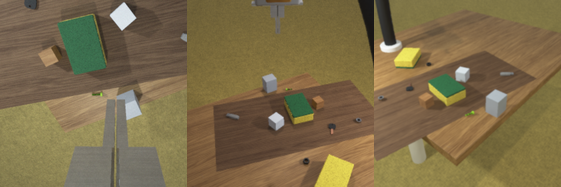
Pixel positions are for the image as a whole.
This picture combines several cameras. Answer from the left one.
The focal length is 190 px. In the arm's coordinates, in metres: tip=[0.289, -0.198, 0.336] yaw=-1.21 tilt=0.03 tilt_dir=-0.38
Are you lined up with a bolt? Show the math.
Bolt: pixel (97, 94)
Where the gripper would land: (114, 33)
Offset right in the image ≈ -0.038 m
Offset up in the image ≈ -0.142 m
Image right, in the arm's axes = (cos(yaw), sin(yaw)) = (cos(-1.21), sin(-1.21)) = (0.353, -0.936)
Image up, in the arm's axes = (-sin(yaw), cos(yaw)) = (0.936, 0.353)
Move = offset right × image right + offset up × image up = -0.038 × (0.353, -0.936) + (-0.142) × (0.936, 0.353) = (-0.146, -0.015) m
Target = tip + move = (0.289, -0.198) + (-0.146, -0.015) = (0.143, -0.213) m
Length of the move = √((-0.146)² + (-0.015)²) = 0.147 m
Lined up (within 0.02 m)? 0.147 ≥ 0.02, so no
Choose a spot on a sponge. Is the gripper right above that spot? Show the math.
Sponge: pixel (83, 43)
Where the gripper would land: (114, 33)
Offset right in the image ≈ -0.060 m
Offset up in the image ≈ -0.016 m
Image right, in the arm's axes = (cos(yaw), sin(yaw)) = (cos(-1.21), sin(-1.21)) = (0.353, -0.936)
Image up, in the arm's axes = (-sin(yaw), cos(yaw)) = (0.936, 0.353)
Move = offset right × image right + offset up × image up = -0.060 × (0.353, -0.936) + (-0.016) × (0.936, 0.353) = (-0.036, 0.051) m
Target = tip + move = (0.289, -0.198) + (-0.036, 0.051) = (0.253, -0.147) m
Length of the move = √((-0.036)² + 0.051²) = 0.062 m
Lined up (within 0.02 m)? 0.062 ≥ 0.02, so no
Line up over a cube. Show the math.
Cube: pixel (123, 16)
Where the gripper would land: (114, 33)
Offset right in the image ≈ 0.016 m
Offset up in the image ≈ 0.036 m
Image right, in the arm's axes = (cos(yaw), sin(yaw)) = (cos(-1.21), sin(-1.21)) = (0.353, -0.936)
Image up, in the arm's axes = (-sin(yaw), cos(yaw)) = (0.936, 0.353)
Move = offset right × image right + offset up × image up = 0.016 × (0.353, -0.936) + 0.036 × (0.936, 0.353) = (0.039, -0.002) m
Target = tip + move = (0.289, -0.198) + (0.039, -0.002) = (0.328, -0.200) m
Length of the move = √(0.039² + (-0.002)²) = 0.039 m
Already lined up (within 0.02 m)? 0.039 ≥ 0.02, so no
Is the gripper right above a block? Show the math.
Block: pixel (50, 55)
Where the gripper would land: (114, 33)
Offset right in the image ≈ -0.130 m
Offset up in the image ≈ -0.042 m
Image right, in the arm's axes = (cos(yaw), sin(yaw)) = (cos(-1.21), sin(-1.21)) = (0.353, -0.936)
Image up, in the arm's axes = (-sin(yaw), cos(yaw)) = (0.936, 0.353)
Move = offset right × image right + offset up × image up = -0.130 × (0.353, -0.936) + (-0.042) × (0.936, 0.353) = (-0.085, 0.107) m
Target = tip + move = (0.289, -0.198) + (-0.085, 0.107) = (0.204, -0.091) m
Length of the move = √((-0.085)² + 0.107²) = 0.137 m
Lined up (within 0.02 m)? 0.137 ≥ 0.02, so no
